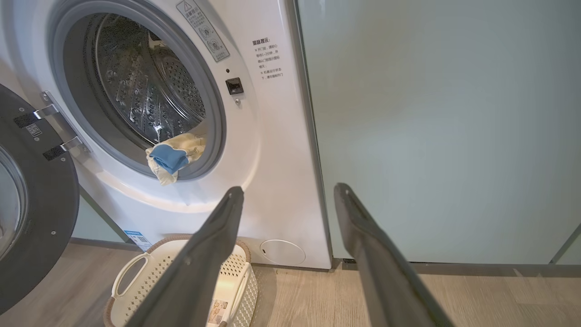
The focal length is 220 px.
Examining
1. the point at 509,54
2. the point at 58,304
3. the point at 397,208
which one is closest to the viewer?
the point at 509,54

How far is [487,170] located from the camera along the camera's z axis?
0.314 m

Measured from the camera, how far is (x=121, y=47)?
0.408 meters

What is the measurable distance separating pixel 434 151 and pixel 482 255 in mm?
282

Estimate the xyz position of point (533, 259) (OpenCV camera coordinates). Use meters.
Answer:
(0.470, 0.184, 0.403)

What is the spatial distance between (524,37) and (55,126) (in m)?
0.751

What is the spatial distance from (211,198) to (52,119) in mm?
351

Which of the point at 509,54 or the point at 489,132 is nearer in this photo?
the point at 509,54

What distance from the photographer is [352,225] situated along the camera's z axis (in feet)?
0.269

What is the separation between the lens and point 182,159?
17.36 inches

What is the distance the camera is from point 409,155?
0.323 meters

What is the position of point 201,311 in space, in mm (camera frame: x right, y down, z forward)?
(-27, 44, 66)

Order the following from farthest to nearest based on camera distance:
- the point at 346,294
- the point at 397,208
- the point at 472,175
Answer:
the point at 346,294
the point at 397,208
the point at 472,175

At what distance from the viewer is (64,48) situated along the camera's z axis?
34.9 cm

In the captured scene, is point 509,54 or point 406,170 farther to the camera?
point 406,170

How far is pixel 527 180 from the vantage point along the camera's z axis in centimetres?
31.1

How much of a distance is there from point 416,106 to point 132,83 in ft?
1.736

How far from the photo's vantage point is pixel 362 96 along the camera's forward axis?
0.938 feet

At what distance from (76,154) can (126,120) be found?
0.126 meters

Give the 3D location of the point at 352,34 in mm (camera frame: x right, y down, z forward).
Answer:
(70, -146, 247)

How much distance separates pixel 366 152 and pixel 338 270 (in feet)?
1.220

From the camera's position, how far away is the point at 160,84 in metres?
0.446

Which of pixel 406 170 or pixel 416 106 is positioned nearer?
pixel 416 106
